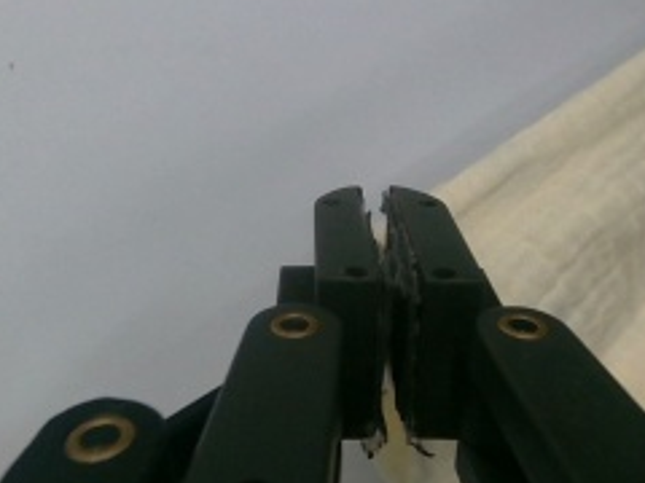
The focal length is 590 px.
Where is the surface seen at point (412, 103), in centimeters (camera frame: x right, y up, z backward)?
(3.1, 4.8, -20.2)

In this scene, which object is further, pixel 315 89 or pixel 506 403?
pixel 315 89

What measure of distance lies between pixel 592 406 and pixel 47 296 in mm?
147

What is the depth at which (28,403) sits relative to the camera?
5.77 inches

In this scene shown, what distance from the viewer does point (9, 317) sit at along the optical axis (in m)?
0.16

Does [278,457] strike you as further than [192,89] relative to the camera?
No

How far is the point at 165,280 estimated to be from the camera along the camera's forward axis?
16.6 centimetres

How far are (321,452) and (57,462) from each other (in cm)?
2.6

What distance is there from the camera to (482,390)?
7.3cm

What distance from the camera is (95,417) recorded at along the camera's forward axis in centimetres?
6.4

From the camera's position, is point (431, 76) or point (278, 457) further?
point (431, 76)

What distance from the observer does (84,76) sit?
21.1 centimetres

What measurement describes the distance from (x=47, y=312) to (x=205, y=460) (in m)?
0.12

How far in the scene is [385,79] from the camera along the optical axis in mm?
208

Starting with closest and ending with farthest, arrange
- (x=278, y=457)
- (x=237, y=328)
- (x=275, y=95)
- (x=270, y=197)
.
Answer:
(x=278, y=457), (x=237, y=328), (x=270, y=197), (x=275, y=95)

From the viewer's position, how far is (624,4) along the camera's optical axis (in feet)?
0.75

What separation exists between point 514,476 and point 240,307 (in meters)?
0.10

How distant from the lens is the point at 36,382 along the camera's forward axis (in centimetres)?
15.0

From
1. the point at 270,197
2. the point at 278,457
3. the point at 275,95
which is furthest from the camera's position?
the point at 275,95

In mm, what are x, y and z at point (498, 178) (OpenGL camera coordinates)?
(49, 18, -163)

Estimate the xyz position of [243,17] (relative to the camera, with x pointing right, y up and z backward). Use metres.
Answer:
(-0.030, 0.087, -0.227)

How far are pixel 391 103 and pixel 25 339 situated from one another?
0.14 m

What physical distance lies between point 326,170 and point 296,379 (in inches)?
4.94
